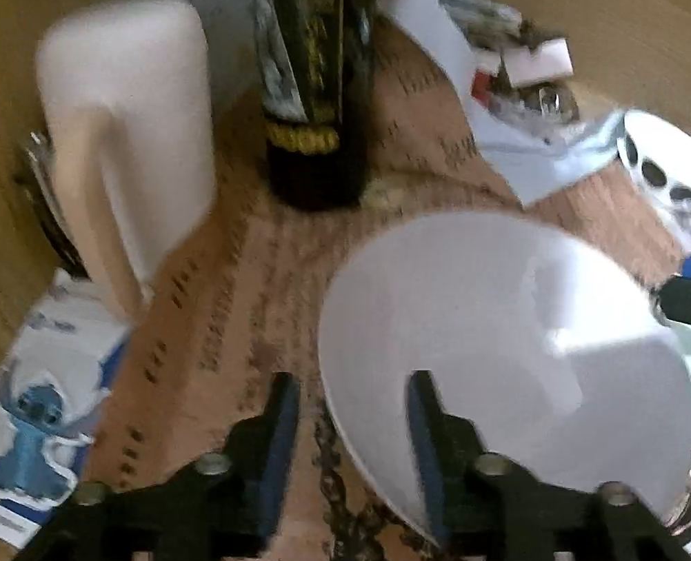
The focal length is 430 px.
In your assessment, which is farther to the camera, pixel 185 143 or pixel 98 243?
pixel 185 143

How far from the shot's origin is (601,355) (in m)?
0.16

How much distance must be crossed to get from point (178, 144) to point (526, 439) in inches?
7.53

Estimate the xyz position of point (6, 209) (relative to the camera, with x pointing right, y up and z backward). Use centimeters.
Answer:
(-15.5, 3.1, -14.6)

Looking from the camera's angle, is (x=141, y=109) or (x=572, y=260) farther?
(x=572, y=260)

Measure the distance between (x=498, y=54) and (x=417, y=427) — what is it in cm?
32.3

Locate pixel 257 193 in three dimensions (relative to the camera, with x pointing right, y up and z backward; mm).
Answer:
(-60, 59, -282)

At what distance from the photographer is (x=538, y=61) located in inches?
12.87

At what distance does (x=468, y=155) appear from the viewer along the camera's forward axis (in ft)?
0.97

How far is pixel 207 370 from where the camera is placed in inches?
7.76

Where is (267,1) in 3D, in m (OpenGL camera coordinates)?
(-0.040, 0.142, -0.180)

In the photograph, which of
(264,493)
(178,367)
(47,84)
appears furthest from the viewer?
(178,367)

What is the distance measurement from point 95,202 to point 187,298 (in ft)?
0.29

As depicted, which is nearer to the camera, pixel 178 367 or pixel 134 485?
pixel 134 485

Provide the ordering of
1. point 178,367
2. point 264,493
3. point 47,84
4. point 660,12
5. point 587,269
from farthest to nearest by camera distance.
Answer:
point 660,12
point 178,367
point 587,269
point 47,84
point 264,493

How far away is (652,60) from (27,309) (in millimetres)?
622

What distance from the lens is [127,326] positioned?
0.568 ft

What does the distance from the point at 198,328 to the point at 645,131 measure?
47.9 centimetres

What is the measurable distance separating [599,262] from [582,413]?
0.07 m

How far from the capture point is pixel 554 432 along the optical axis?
5.82 inches

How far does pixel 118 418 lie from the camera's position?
5.80 inches

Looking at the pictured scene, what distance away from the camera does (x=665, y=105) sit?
1.295 ft

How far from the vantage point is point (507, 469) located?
2.89 inches
